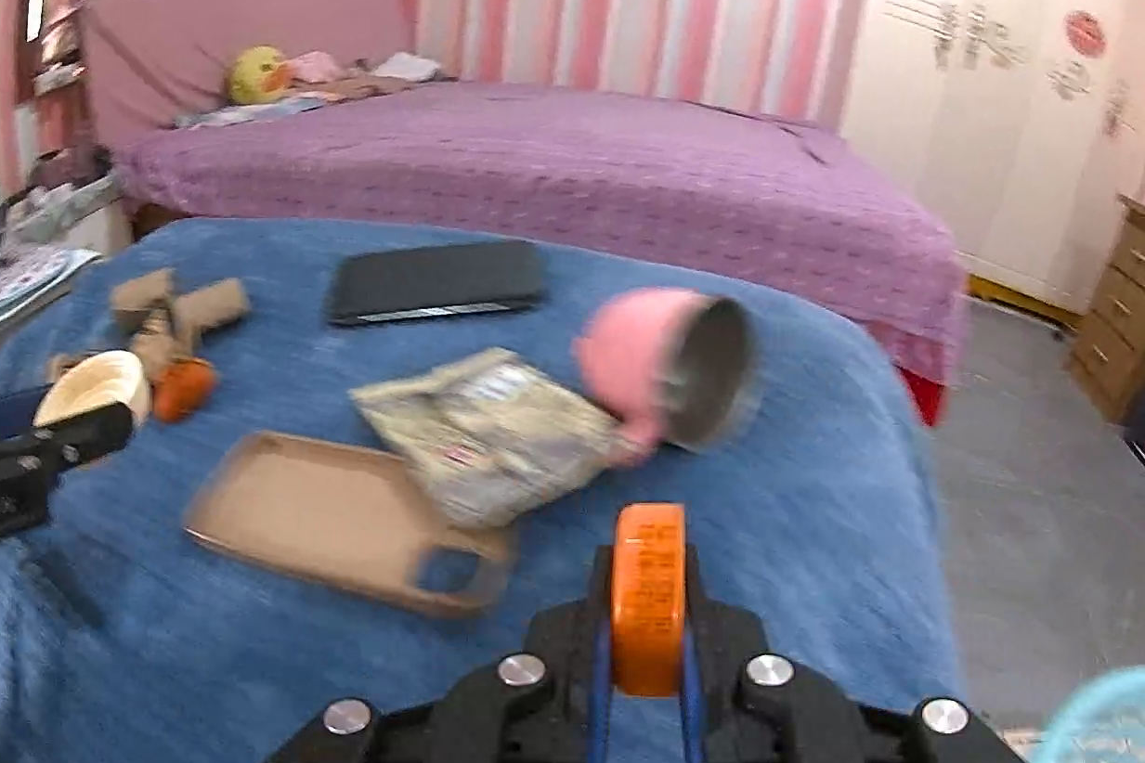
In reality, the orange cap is 0.5 inches wide.
